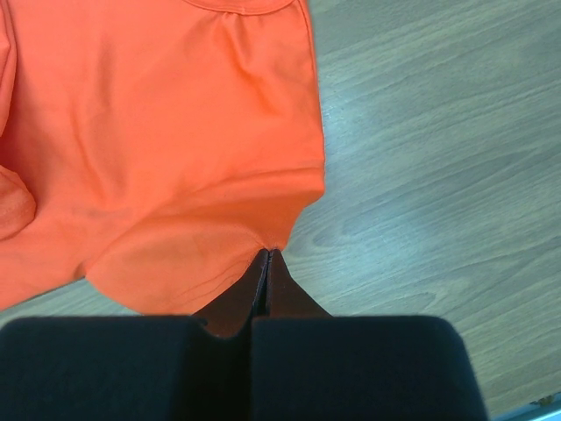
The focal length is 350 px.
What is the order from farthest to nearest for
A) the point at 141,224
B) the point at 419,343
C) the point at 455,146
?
the point at 455,146 > the point at 141,224 > the point at 419,343

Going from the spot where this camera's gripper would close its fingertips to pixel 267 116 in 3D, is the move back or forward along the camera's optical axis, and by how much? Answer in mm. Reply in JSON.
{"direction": "forward", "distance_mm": 88}

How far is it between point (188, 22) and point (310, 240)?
181 mm

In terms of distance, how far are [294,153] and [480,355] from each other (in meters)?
0.221

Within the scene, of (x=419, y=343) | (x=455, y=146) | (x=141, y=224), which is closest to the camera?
(x=419, y=343)

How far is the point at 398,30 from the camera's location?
0.253m

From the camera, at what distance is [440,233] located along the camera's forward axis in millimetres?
265

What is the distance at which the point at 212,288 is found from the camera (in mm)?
248

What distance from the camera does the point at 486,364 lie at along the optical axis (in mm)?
276

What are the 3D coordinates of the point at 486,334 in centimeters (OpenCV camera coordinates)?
(16.3, 9.8, 27.3)

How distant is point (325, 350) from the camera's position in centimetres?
3.2

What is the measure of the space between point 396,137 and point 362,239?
0.082 meters

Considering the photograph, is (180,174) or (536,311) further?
(536,311)

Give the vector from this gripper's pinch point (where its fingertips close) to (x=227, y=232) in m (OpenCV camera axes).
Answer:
(-0.031, -0.006, 0.084)

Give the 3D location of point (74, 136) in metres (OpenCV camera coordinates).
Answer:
(-0.148, -0.054, 0.242)

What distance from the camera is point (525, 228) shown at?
0.267 metres

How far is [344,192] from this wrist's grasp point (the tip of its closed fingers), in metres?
0.128

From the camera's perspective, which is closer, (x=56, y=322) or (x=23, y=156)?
(x=56, y=322)

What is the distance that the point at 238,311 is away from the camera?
3.25 inches

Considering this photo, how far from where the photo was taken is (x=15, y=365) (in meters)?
0.031

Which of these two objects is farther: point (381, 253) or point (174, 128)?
point (381, 253)

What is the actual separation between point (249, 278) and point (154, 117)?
0.584ft

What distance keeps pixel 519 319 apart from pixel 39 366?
0.330 m

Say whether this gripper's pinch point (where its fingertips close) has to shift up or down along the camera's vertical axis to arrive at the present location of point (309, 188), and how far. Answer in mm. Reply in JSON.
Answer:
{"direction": "up", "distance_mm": 36}

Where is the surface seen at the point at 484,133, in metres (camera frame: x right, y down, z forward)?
(0.154, -0.060, 0.260)

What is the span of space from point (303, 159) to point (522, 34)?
0.634ft

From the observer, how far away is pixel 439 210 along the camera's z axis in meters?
0.264
